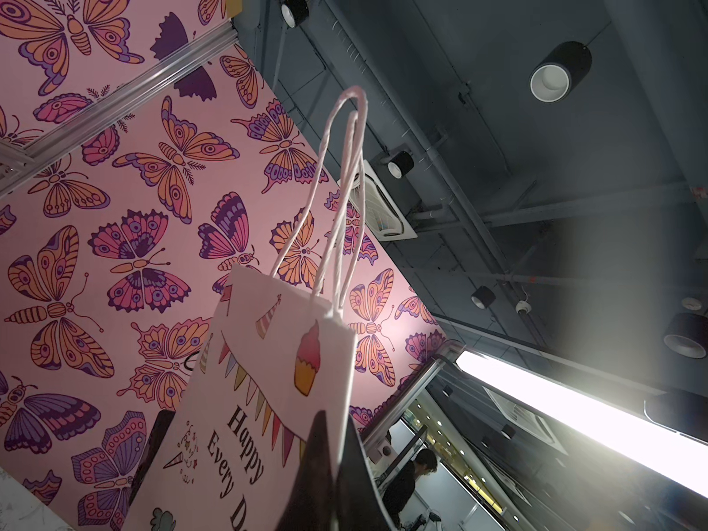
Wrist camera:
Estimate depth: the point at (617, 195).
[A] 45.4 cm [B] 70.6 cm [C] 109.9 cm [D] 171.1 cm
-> [D]
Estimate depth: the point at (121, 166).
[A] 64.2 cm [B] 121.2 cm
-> [A]
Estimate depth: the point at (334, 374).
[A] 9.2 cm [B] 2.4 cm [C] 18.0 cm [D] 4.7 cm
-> [A]
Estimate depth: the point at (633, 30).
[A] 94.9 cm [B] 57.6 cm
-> [A]
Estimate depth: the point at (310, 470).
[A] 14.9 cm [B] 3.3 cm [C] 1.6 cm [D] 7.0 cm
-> [D]
